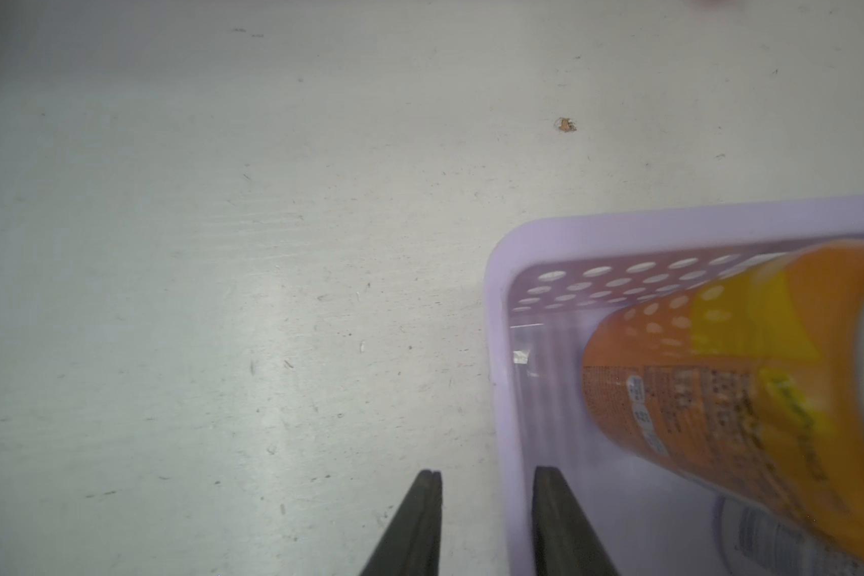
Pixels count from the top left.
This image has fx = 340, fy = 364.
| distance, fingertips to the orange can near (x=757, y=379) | 75 millimeters. |
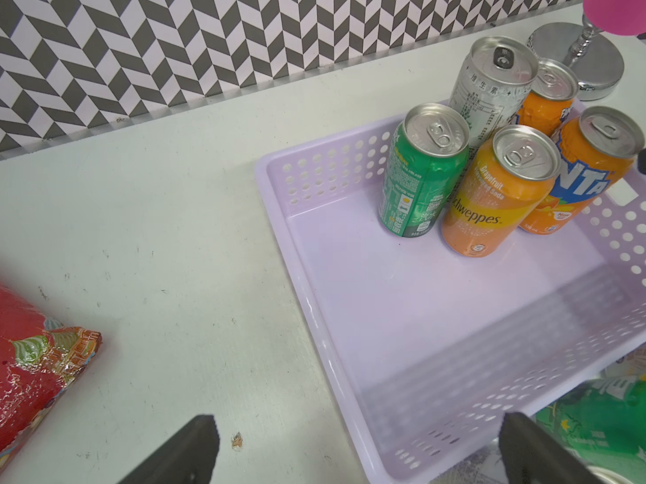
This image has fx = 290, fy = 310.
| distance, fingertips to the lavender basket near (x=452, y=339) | 221 millimeters. |
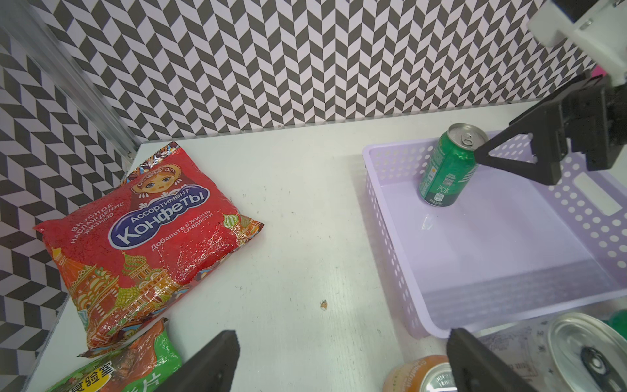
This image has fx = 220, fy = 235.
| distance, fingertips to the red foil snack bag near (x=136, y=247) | 330 millimeters. |
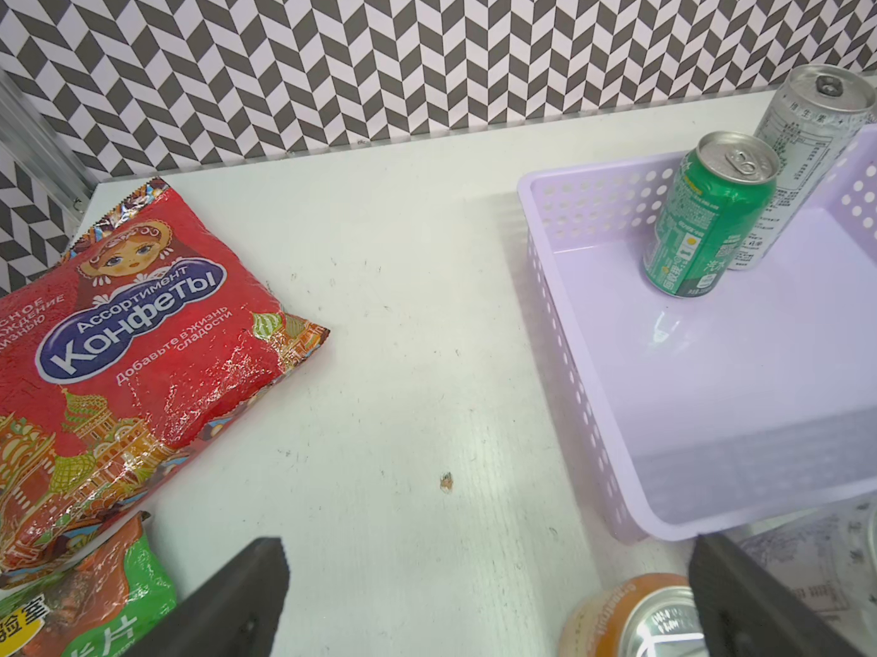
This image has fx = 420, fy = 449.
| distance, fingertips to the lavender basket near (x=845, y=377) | 373 millimeters. |
